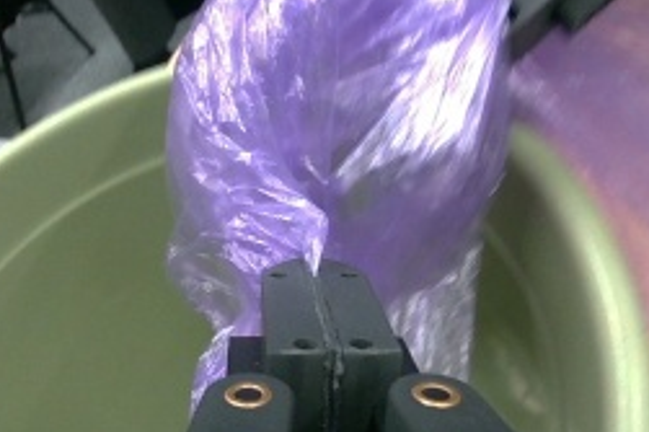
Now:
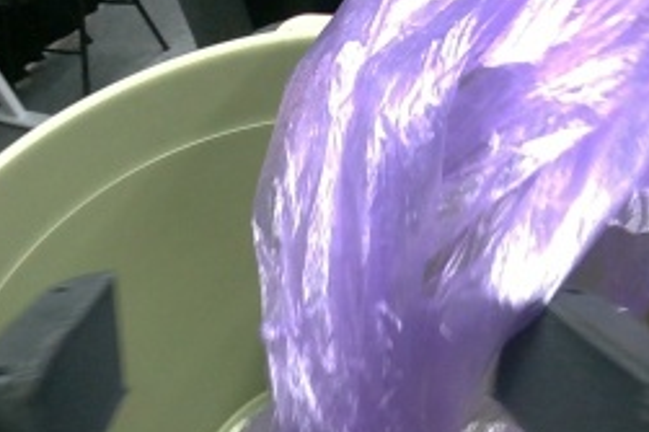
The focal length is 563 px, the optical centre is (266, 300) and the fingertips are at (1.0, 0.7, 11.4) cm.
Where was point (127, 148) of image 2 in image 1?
[35, 206]
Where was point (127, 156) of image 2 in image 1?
[37, 213]
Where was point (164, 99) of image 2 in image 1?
[60, 152]
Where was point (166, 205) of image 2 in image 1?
[85, 252]
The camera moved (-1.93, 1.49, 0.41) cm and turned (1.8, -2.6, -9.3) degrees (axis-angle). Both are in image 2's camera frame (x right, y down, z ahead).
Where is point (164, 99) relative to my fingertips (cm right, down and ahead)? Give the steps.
In image 1: (60, 152)
Lens distortion: small
With the camera's turn undone = (60, 152) rotated by (-1.8, 2.6, 9.3) degrees = (114, 144)
Disparity in x = 114 - 164 = -50 px
Pixels from centre = 114 - 266 = -152 px
Depth = (focal length * move right - pixels from centre * move ahead) / disparity = (563 * (-1.93) - (-152) * 0.41) / (-50) = (-1086.59 - (-62.32)) / (-50) = -1024.27 / (-50) = 20.5 cm
Right of the camera = (x - centre x) * depth / focal length = (164 - 266) * 20.5 / 563 = -3.7 cm
Down from the camera = (y - centre y) * depth / focal length = (99 - 300) * 20.5 / 563 = -7.3 cm
Offset = (right, down, depth) - fingertips = (-3.7, -7.3, 20.5) - (1.0, 0.7, 11.4) = (-4.7, -8.0, 9.1) cm
If I closed now, would that point be between the fingertips? no
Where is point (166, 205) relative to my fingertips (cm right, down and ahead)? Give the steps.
In image 1: (85, 252)
Lens distortion: small
With the camera's turn undone = (85, 252) rotated by (-1.8, 2.6, 9.3) degrees = (122, 244)
Disparity in x = 122 - 166 = -44 px
Pixels from centre = 122 - 266 = -144 px
Depth = (focal length * move right - pixels from centre * move ahead) / disparity = (563 * (-1.93) - (-144) * 0.41) / (-44) = (-1086.59 - (-59.04)) / (-44) = -1027.55 / (-44) = 23.4 cm
Right of the camera = (x - centre x) * depth / focal length = (166 - 266) * 23.4 / 563 = -4.2 cm
Down from the camera = (y - centre y) * depth / focal length = (205 - 300) * 23.4 / 563 = -3.9 cm
Offset = (right, down, depth) - fingertips = (-4.2, -3.9, 23.4) - (1.0, 0.7, 11.4) = (-5.2, -4.6, 12.0) cm
If I closed now, would that point be between the fingertips? no
